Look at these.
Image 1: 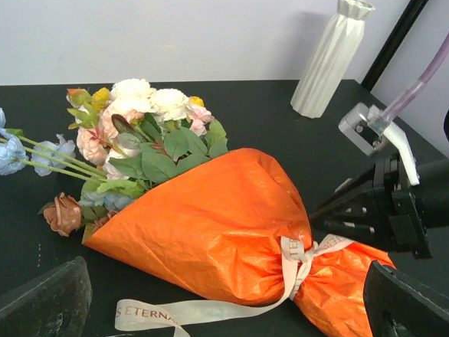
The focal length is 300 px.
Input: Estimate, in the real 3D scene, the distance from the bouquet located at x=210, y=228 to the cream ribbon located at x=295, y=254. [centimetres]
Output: 10.1 cm
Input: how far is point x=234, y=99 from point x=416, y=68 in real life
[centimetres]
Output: 52.8 cm
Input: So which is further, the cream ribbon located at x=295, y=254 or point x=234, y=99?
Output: Point x=234, y=99
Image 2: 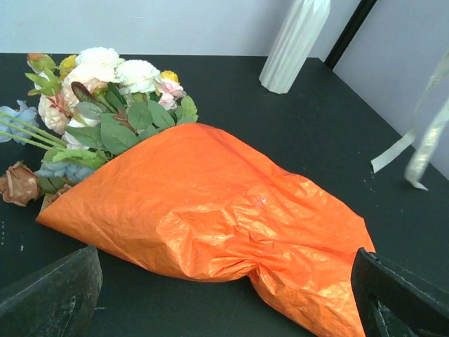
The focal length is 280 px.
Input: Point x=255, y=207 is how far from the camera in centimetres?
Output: 34.3 cm
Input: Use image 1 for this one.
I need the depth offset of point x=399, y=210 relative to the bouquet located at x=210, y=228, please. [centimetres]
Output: -7.8 cm
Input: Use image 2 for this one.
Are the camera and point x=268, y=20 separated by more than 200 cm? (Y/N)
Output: N
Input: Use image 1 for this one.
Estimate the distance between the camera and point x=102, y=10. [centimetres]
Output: 52.5 cm
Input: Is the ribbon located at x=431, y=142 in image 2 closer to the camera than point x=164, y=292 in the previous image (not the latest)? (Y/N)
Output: N
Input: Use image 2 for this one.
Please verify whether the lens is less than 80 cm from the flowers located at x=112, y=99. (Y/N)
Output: Y
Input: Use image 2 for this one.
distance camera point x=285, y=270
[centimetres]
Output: 30.0 cm
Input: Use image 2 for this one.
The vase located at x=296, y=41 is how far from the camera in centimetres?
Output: 57.6 cm
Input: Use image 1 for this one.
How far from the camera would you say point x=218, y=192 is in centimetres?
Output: 35.2 cm
